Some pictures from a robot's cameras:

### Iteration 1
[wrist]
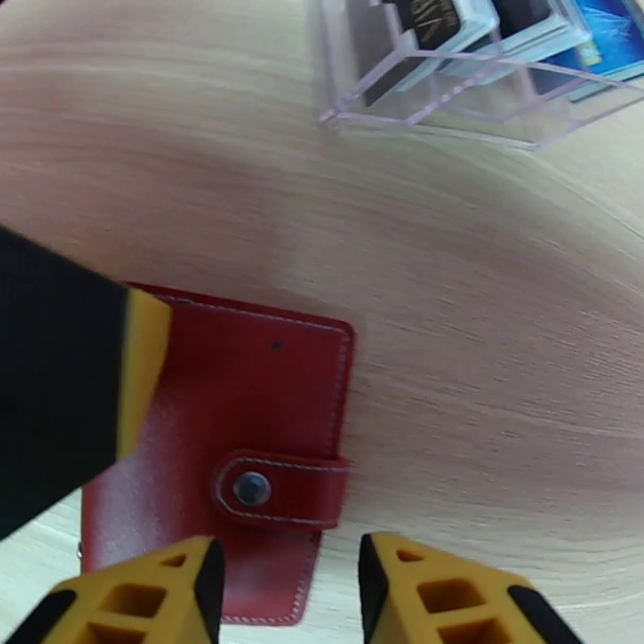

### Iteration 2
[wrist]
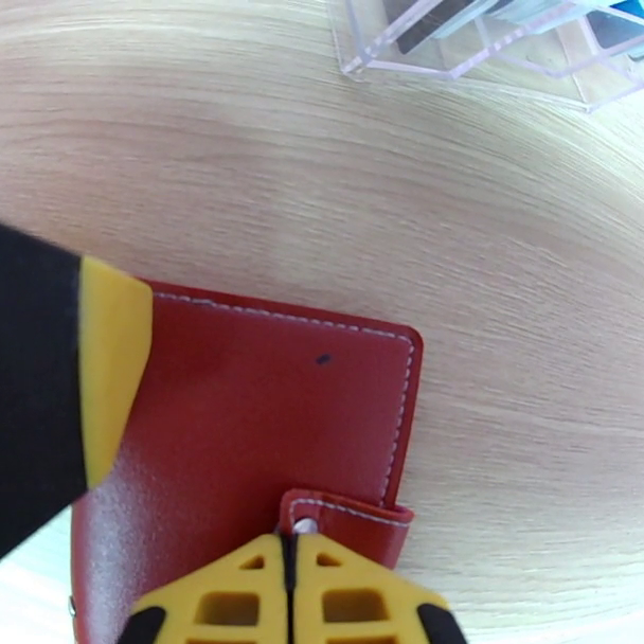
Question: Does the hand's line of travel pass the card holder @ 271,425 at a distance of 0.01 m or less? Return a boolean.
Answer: false

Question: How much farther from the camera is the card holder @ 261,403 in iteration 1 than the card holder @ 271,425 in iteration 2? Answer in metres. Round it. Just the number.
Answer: 0.03

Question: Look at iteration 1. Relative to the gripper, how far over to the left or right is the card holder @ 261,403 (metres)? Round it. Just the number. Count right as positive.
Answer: -0.01

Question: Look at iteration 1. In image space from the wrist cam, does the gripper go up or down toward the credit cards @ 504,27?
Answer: up

